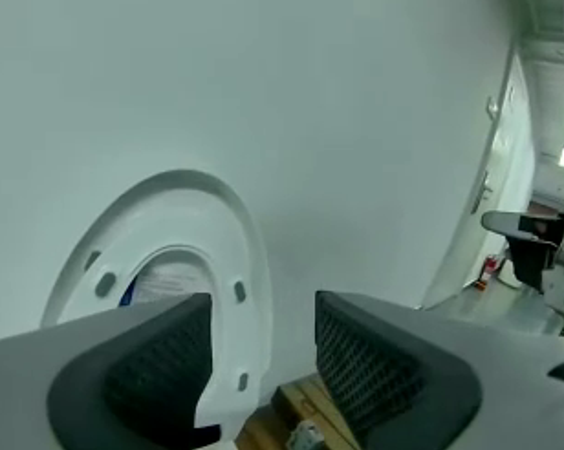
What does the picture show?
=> A gripper's two dark, textured fingers are in front of a white toilet seat that stands against a pale wall, with a door off to the right.
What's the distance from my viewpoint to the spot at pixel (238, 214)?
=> Seen from the camera, the spot at pixel (238, 214) lies at a depth of 21 inches.
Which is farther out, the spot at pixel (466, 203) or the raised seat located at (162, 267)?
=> Out of the spot at pixel (466, 203) and the raised seat located at (162, 267), the one further from the camera is the spot at pixel (466, 203).
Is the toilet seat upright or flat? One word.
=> Upright
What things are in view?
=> A white toilet seat, gripper fingers, a pale wall, a door with a handle, a cardboard-coloured box and a dark object at the right.
